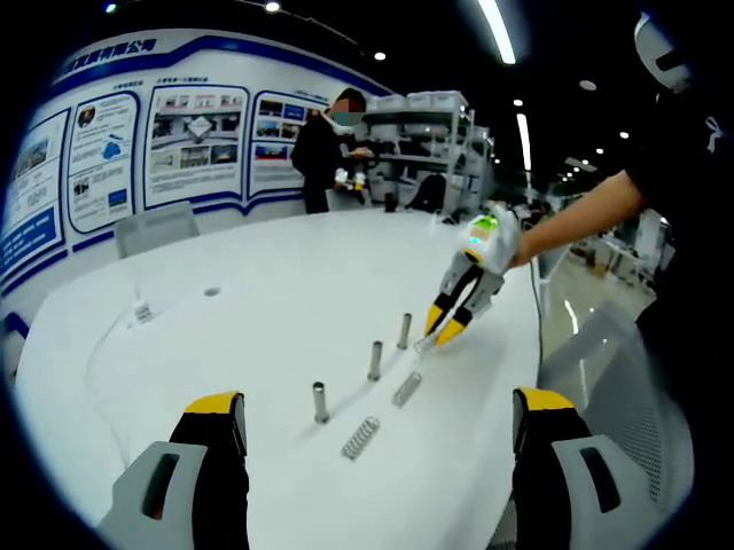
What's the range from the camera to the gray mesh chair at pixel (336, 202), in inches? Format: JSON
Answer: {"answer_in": 59.6}
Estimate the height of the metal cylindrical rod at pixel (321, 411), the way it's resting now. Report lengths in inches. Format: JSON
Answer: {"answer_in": 2.2}
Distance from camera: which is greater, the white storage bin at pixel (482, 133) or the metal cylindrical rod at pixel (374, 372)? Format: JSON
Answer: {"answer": "white storage bin"}
